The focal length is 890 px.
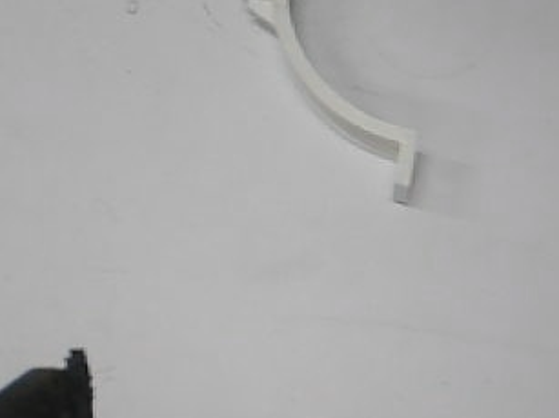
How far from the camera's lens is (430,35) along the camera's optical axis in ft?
1.11

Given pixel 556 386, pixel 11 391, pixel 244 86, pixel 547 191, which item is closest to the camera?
pixel 11 391

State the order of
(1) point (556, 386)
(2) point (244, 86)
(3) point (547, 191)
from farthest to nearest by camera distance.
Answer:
(2) point (244, 86), (3) point (547, 191), (1) point (556, 386)

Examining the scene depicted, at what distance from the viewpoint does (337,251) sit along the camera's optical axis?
12.50 inches

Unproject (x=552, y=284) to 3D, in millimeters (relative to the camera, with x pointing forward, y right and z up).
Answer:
(306, 95, -26)

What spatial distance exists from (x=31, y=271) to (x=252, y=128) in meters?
0.09

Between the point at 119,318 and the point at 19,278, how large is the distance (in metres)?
0.04

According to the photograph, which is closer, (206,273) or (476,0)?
(206,273)

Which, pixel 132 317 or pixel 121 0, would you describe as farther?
pixel 121 0

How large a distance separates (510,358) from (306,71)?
0.12m

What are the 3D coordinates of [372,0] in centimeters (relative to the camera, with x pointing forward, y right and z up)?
(34.6, 3.6, 8.1)

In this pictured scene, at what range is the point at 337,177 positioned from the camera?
1.069 feet

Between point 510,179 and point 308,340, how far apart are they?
9.4 cm

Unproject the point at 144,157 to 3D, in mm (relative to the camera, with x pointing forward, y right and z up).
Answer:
(334, -50, 19)

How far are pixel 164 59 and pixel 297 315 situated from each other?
4.42 inches

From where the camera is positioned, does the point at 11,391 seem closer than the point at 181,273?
Yes

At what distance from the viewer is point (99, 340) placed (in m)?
0.32

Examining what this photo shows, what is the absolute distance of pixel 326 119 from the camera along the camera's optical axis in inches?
12.97

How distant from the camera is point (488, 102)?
1.080ft

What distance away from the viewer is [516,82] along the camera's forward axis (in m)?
0.33

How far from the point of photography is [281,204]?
325 mm

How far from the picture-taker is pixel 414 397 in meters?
0.30

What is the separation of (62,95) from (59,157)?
25 mm
